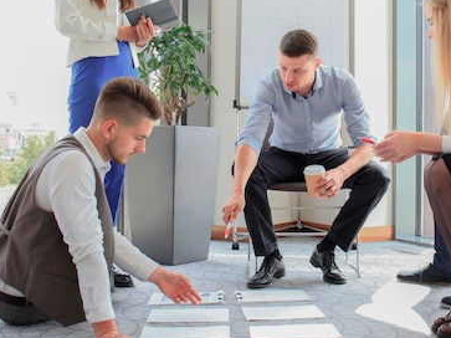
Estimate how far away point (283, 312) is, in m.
2.189
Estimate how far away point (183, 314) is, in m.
2.139
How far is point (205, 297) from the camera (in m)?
2.348
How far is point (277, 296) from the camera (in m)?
2.441
